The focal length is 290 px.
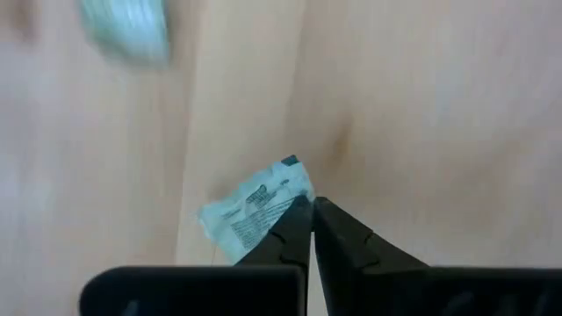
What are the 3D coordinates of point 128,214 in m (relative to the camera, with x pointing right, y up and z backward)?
(-0.081, -0.029, -0.148)

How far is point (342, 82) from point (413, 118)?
0.105 ft

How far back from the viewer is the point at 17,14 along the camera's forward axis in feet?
0.48

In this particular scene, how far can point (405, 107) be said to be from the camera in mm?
114

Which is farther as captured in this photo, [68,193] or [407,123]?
[68,193]

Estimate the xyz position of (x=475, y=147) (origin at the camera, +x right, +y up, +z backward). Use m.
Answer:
(0.076, 0.005, -0.110)

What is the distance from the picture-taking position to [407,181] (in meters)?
0.12

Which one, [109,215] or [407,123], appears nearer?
[407,123]

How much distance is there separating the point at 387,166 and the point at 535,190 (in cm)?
5.5

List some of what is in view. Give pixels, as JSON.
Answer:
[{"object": "sachet", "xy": [256, 207]}]

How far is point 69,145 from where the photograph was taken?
0.494ft

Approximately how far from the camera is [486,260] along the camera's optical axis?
0.12 meters

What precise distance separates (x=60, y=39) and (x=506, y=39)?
0.656 feet

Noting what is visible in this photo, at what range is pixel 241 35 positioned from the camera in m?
0.12

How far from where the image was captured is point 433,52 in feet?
0.36

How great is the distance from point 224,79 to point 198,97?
15 millimetres

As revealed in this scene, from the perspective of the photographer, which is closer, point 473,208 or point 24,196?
point 473,208

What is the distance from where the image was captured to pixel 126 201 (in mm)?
148
